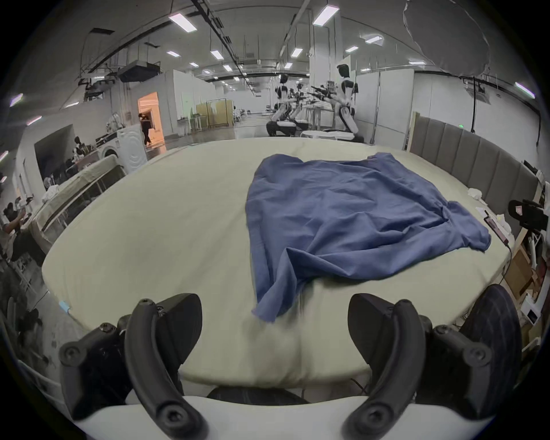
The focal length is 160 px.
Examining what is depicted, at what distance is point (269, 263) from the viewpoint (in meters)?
0.196

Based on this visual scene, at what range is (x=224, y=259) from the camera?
20.6 centimetres

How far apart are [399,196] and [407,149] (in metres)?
1.248

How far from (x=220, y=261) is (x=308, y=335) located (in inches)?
5.49

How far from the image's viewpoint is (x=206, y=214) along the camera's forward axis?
0.293 metres

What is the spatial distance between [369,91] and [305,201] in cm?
408.5

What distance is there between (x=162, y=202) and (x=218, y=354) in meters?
0.364

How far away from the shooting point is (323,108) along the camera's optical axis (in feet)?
10.085

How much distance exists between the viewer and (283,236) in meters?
0.229

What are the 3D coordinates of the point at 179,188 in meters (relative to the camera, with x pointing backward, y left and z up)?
(-0.398, 0.266, 0.089)

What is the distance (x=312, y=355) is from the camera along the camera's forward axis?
116 mm

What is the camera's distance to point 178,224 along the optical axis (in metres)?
0.269

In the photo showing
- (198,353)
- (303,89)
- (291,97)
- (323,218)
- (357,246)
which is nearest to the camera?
(198,353)

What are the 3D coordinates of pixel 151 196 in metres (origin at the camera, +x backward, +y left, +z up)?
(-0.377, 0.357, 0.069)

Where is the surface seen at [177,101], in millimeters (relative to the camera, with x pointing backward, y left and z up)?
(-4621, 3933, 4799)

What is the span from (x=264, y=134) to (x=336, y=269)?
459.3 cm

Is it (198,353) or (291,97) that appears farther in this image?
(291,97)

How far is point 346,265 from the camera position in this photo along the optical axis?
180 millimetres

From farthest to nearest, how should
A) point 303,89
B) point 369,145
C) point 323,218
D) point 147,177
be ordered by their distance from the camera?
point 303,89 → point 369,145 → point 147,177 → point 323,218

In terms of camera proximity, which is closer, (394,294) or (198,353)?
(198,353)

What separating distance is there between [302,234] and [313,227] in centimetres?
2.7

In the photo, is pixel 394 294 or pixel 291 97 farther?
pixel 291 97

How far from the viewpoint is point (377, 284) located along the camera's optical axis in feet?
0.552
